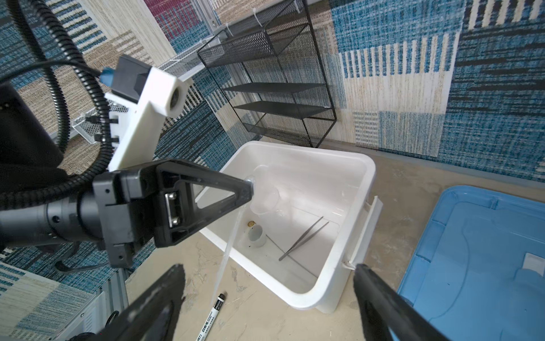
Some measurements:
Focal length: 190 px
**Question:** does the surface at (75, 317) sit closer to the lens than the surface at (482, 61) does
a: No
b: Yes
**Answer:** a: No

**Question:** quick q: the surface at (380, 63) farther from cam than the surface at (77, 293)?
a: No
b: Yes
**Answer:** a: No

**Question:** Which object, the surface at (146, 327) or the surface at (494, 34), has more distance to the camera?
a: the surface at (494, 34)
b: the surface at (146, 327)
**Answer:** a: the surface at (494, 34)

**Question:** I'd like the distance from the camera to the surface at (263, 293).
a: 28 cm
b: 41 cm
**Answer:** b: 41 cm

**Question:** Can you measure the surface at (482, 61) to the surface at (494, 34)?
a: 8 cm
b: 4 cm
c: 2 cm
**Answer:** b: 4 cm

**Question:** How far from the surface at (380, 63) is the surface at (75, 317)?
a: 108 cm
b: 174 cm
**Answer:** a: 108 cm

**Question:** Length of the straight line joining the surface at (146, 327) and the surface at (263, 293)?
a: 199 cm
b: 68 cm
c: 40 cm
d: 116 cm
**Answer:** c: 40 cm

